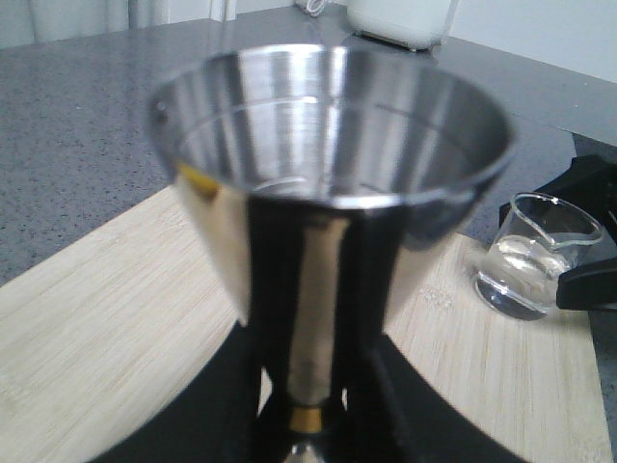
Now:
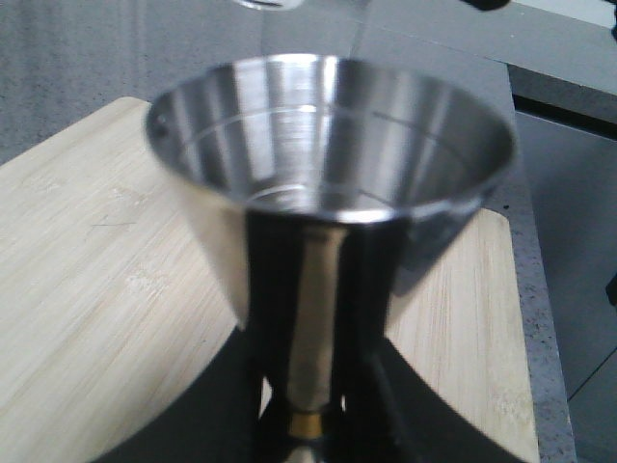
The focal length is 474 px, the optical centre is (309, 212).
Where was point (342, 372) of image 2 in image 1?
on the gripper
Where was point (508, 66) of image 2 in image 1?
[573, 134]
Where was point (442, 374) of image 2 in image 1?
[527, 419]
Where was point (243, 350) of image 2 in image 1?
on the gripper
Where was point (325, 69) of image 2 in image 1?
moved
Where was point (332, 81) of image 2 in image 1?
moved
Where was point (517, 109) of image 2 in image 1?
hidden
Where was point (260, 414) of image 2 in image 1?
on the gripper
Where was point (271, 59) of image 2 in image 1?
moved
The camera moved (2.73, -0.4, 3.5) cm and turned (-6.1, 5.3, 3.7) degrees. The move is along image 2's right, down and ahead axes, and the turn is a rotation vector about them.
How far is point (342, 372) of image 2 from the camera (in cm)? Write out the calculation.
Same point in image 1: it moves with the camera, so can't triangulate
Estimated depth ≈ 8.2 cm
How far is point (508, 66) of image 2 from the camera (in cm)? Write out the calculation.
Same point in image 1: (573, 134)
Lens distortion: small
With the camera's turn undone = (573, 134) rotated by (6.1, -5.3, -3.7) degrees = (517, 71)
Shift in x = 517 - 508 = 9 px, too small to triangulate
Estimated depth ≈ 70.7 cm
